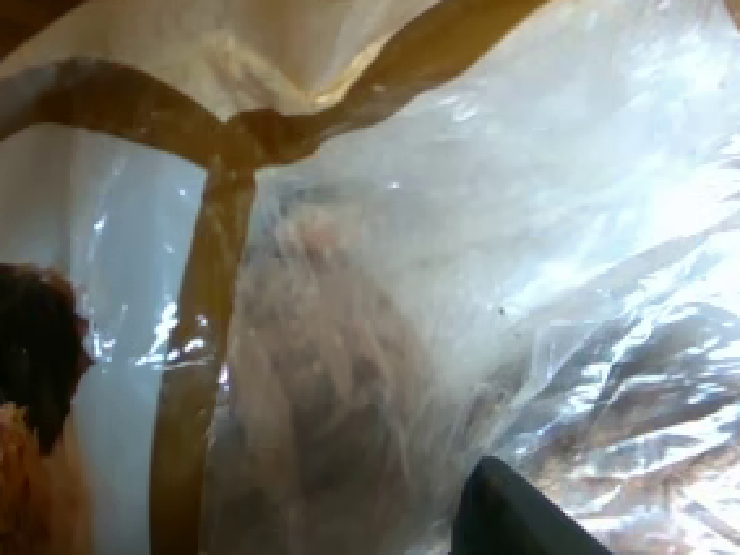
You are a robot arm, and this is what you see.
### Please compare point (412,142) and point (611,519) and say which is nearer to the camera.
Looks like point (412,142).

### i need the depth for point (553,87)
Somewhere near 0.091 m.

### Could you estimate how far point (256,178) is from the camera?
I'd estimate 0.082 m.

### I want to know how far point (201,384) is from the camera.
It's 0.081 m away.

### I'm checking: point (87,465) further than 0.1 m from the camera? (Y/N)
N

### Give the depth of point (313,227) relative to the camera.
Close to 0.087 m.

